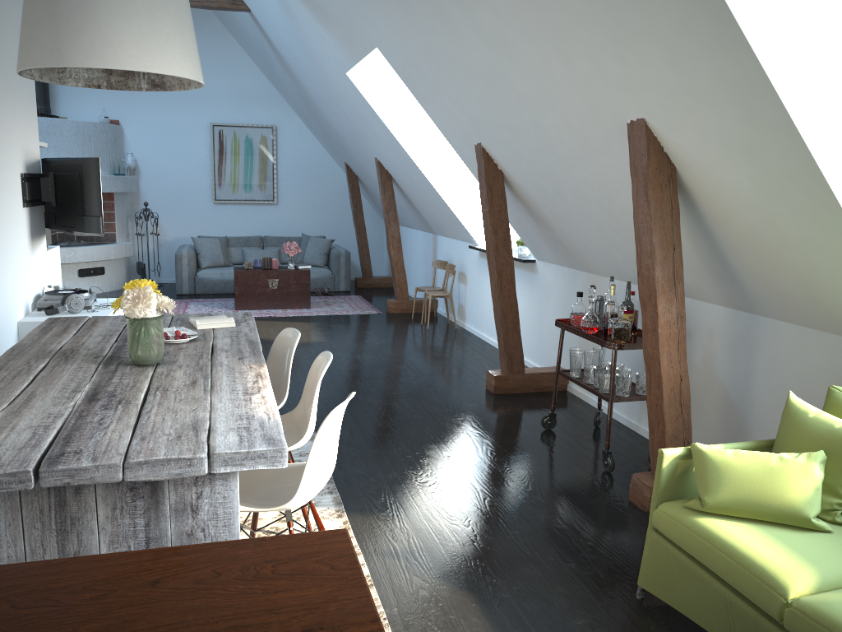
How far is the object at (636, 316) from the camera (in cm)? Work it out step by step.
Edges: (633, 290), (636, 337)
Actual size ≈ 27.6 cm
Size in pixels = √((636 - 633)² + (337 - 290)²) = 47 px
Focal length ≈ 730 px
Distance from the camera = focal length × actual size / size in pixels = 730 × 27.6 / 47 = 428.7 cm
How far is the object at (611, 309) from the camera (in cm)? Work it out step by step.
Edges: (613, 281), (609, 337)
Actual size ≈ 32.4 cm
Size in pixels = √((613 - 609)² + (337 - 281)²) = 56 px
Distance from the camera = focal length × actual size / size in pixels = 730 × 32.4 / 56 = 422.4 cm
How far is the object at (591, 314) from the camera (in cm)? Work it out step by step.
Edges: (594, 286), (583, 331)
Actual size ≈ 27.8 cm
Size in pixels = √((594 - 583)² + (331 - 286)²) = 46 px
Distance from the camera = focal length × actual size / size in pixels = 730 × 27.8 / 46 = 441.2 cm
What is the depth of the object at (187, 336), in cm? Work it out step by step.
Edges: (173, 336), (198, 335)
Actual size ≈ 12.5 cm
Size in pixels = √((198 - 173)² + (336 - 335)²) = 25 px
Distance from the camera = focal length × actual size / size in pixels = 730 × 12.5 / 25 = 365.0 cm
